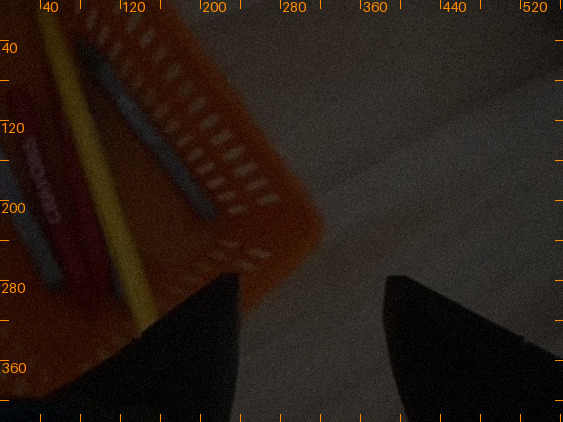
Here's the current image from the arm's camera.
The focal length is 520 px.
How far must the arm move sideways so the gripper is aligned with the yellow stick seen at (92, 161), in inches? 3.0 in to the left
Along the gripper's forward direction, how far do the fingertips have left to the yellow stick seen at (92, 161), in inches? 3.5 in
